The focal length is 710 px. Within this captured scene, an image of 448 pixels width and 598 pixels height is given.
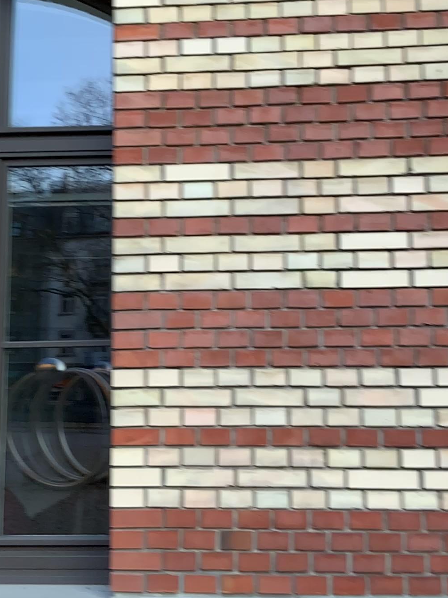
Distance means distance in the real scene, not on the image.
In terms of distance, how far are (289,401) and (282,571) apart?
0.59m

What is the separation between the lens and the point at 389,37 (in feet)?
8.80

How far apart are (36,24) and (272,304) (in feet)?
8.31

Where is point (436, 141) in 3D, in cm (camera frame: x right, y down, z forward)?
(80, -59, 263)

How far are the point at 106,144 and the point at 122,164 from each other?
1.09 ft

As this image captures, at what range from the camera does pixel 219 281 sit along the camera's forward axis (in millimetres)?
2629

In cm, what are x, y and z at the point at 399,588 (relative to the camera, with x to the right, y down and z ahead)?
(61, 101, 247)

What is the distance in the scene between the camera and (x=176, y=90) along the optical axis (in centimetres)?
271

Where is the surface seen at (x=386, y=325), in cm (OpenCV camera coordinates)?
(59, 9, 258)

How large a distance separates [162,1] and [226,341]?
1353 millimetres

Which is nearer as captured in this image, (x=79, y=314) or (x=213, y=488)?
(x=213, y=488)

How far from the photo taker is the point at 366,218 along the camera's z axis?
2618mm

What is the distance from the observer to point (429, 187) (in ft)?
8.57

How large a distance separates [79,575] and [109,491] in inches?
16.2

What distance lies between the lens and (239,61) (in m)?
2.71

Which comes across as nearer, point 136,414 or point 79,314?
point 136,414

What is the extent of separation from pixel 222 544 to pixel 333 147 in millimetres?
1504

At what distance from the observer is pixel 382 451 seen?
8.29 feet

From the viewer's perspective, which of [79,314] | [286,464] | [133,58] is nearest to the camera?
[286,464]

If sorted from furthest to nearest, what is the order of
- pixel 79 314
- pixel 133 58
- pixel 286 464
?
pixel 79 314 → pixel 133 58 → pixel 286 464

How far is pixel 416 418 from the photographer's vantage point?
2.53 metres

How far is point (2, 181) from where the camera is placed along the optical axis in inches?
118
